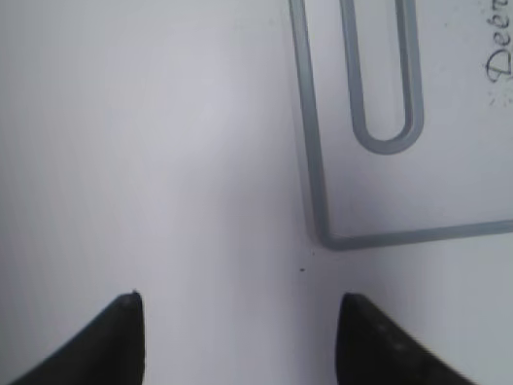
Q: Robot self-check: advance 30 centimetres in gripper direction; still short of the handle seen at (407, 137)? Write 1 for yes and 0 for no.
A: 0
Q: How far does the handle seen at (407, 137) sit to either side of the jaws? A rough figure will do. Answer in a sentence.
A: Laterally, the handle seen at (407, 137) lies away from the gripper tips by 10 centimetres right.
